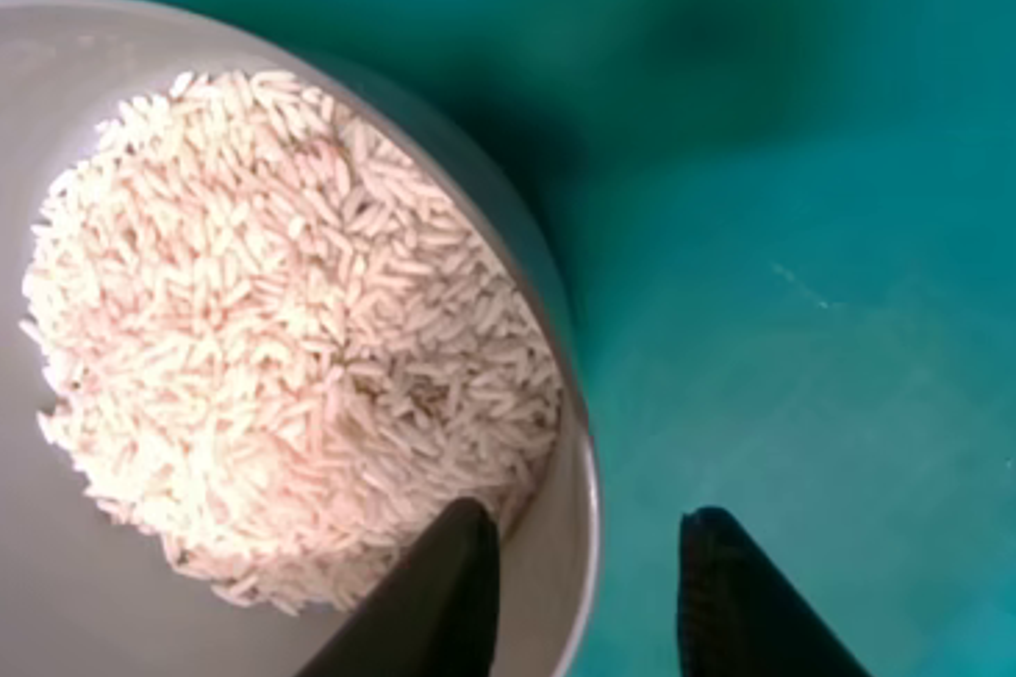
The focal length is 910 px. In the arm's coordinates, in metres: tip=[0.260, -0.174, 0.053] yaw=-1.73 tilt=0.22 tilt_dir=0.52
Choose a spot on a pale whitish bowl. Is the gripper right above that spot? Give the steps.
Pale whitish bowl: at (23, 611)
Where the gripper would land: (633, 342)
Error right in the picture ≈ -0.089 m
Error up in the picture ≈ -0.037 m
Picture right, in the arm's axes = (cos(yaw), sin(yaw)) = (cos(-1.73), sin(-1.73)) = (-0.159, -0.987)
Picture up, in the arm's axes = (-sin(yaw), cos(yaw)) = (0.987, -0.159)
Move = error right × picture right + error up × picture up = -0.089 × (-0.159, -0.987) + (-0.037) × (0.987, -0.159) = (-0.022, 0.094) m
New position = tip + move = (0.260, -0.174) + (-0.022, 0.094) = (0.238, -0.080) m
Length of the move = √((-0.022)² + 0.094²) = 0.097 m
Lined up (within 0.02 m)? 0.097 ≥ 0.02, so no
